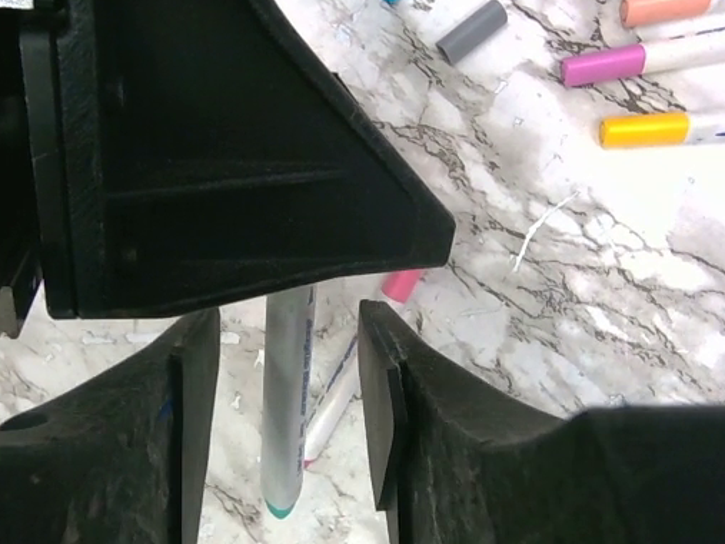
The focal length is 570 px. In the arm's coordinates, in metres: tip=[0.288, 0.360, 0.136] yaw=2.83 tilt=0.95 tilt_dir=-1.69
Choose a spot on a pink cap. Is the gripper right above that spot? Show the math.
Pink cap: pixel (617, 63)
Where the gripper would land: (362, 290)
Error right in the picture ≈ 0.108 m
Error up in the picture ≈ 0.093 m
Picture right, in the arm's axes = (cos(yaw), sin(yaw)) = (cos(2.83), sin(2.83)) = (-0.952, 0.307)
Picture up, in the arm's axes = (-sin(yaw), cos(yaw)) = (-0.307, -0.952)
Move = error right * picture right + error up * picture up = 0.108 * (-0.952, 0.307) + 0.093 * (-0.307, -0.952) = (-0.131, -0.055) m
Goal = tip + move = (0.288, 0.360) + (-0.131, -0.055) = (0.157, 0.305) m
Distance to move = sqrt((-0.131)^2 + (-0.055)^2) = 0.142 m
Lined up (within 0.02 m)? 0.142 >= 0.02, so no
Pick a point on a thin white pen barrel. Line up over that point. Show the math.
Thin white pen barrel: pixel (718, 46)
Where the gripper would land: (362, 290)
Error right in the picture ≈ 0.145 m
Error up in the picture ≈ 0.098 m
Picture right, in the arm's axes = (cos(yaw), sin(yaw)) = (cos(2.83), sin(2.83)) = (-0.952, 0.307)
Picture up, in the arm's axes = (-sin(yaw), cos(yaw)) = (-0.307, -0.952)
Move = error right * picture right + error up * picture up = 0.145 * (-0.952, 0.307) + 0.098 * (-0.307, -0.952) = (-0.168, -0.049) m
Goal = tip + move = (0.288, 0.360) + (-0.168, -0.049) = (0.120, 0.311) m
Distance to move = sqrt((-0.168)^2 + (-0.049)^2) = 0.175 m
Lined up before moving (within 0.02 m)? 0.175 >= 0.02, so no
